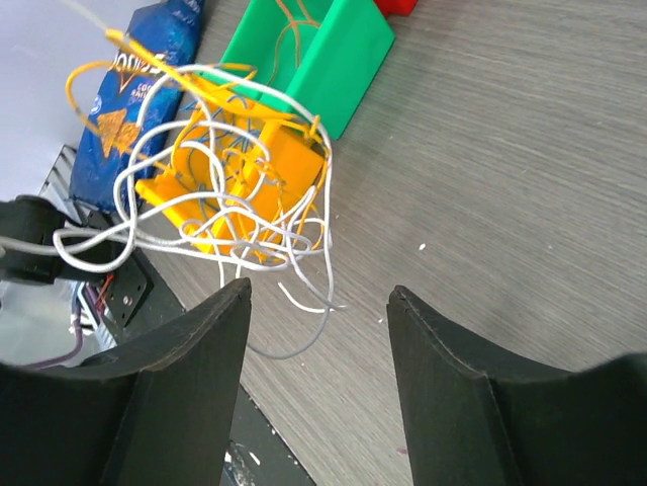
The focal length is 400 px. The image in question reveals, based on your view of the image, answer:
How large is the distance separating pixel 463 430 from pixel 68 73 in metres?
0.78

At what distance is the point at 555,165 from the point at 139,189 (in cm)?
34.2

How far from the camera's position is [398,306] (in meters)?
0.13

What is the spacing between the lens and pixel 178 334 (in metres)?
0.09

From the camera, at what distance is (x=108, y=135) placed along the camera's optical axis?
545 mm

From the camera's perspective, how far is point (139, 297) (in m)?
0.46

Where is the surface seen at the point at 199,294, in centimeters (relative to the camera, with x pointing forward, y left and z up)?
(41.0, 13.0, -5.3)

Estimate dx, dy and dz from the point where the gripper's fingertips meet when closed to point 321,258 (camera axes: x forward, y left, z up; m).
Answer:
(0.185, 0.000, 0.004)

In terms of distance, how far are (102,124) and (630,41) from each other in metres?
0.59

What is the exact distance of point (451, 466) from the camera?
78mm

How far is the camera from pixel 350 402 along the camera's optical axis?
0.29 metres

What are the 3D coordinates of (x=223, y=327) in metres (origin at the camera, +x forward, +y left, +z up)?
(0.111, 0.028, -0.024)

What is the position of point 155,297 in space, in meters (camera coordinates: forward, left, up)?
(0.451, 0.194, -0.062)

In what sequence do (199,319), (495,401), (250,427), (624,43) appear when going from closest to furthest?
(495,401) < (199,319) < (624,43) < (250,427)

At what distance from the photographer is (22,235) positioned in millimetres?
396

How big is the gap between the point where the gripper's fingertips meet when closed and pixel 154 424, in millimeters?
88

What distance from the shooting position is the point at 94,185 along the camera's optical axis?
1.783 feet

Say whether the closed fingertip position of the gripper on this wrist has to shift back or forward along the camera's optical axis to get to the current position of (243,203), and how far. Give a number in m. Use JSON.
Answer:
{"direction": "forward", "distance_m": 0.139}

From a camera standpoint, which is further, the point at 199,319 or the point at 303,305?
the point at 303,305

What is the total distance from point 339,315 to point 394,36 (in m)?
0.24

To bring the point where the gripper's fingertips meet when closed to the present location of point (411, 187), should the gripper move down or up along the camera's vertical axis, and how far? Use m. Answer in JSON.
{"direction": "up", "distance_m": 0.060}

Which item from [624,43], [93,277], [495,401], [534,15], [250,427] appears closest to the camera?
[495,401]

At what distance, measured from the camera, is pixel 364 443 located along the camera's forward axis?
0.917 feet

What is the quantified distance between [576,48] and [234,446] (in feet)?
1.31

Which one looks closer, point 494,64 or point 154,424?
point 154,424

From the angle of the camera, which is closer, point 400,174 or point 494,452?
point 494,452

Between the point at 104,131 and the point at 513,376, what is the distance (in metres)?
0.62
